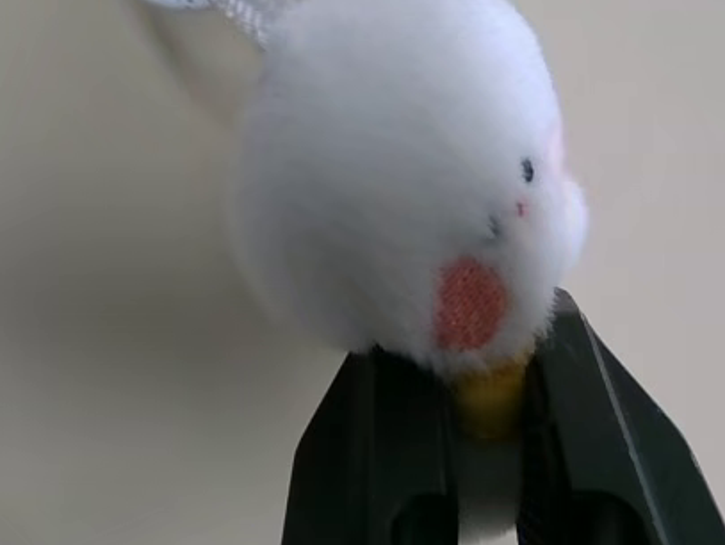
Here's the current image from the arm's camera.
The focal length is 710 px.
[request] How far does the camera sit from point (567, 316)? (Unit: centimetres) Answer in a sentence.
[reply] I'd say 7 centimetres.
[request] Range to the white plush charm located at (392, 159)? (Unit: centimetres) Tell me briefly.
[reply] About 6 centimetres.
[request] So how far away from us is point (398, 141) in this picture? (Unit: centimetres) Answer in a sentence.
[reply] It's 6 centimetres away.
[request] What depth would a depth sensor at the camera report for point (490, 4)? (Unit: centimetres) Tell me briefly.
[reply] Estimated at 7 centimetres.
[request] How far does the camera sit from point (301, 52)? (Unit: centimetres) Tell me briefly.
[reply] Close to 7 centimetres.
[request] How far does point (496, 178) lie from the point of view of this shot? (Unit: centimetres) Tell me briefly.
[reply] Close to 6 centimetres.
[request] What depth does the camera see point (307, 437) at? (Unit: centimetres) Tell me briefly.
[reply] Somewhere near 7 centimetres.
